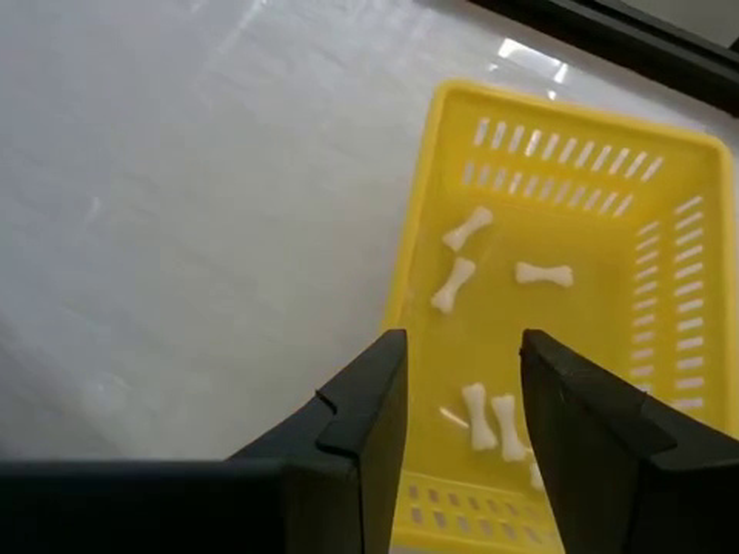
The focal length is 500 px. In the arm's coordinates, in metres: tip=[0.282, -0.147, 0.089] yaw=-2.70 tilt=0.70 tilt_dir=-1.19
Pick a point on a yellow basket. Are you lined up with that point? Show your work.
Yellow basket: at (604, 186)
Going straight down, the gripper lands at: (442, 398)
Offset right in the picture ≈ 0.067 m
Offset up in the picture ≈ 0.086 m
Picture right, in the arm's axes = (cos(yaw), sin(yaw)) = (cos(-2.70), sin(-2.70)) = (-0.904, -0.427)
Picture up, in the arm's axes = (-sin(yaw), cos(yaw)) = (0.427, -0.904)
Move = offset right × picture right + offset up × picture up = 0.067 × (-0.904, -0.427) + 0.086 × (0.427, -0.904) = (-0.024, -0.106) m
Target = tip + move = (0.282, -0.147) + (-0.024, -0.106) = (0.258, -0.253) m
Length of the move = √((-0.024)² + (-0.106)²) = 0.109 m
Lined up (within 0.02 m)? 0.109 ≥ 0.02, so no
